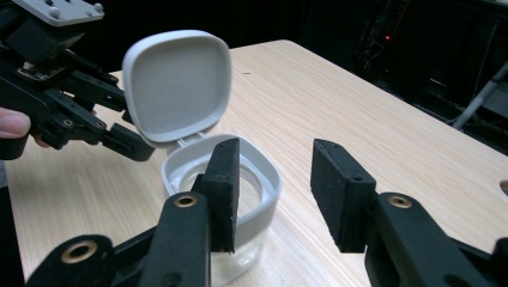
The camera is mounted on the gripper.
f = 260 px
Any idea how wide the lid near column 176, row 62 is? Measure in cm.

My estimate is 7.5 cm.

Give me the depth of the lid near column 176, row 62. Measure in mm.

It's 172 mm away.

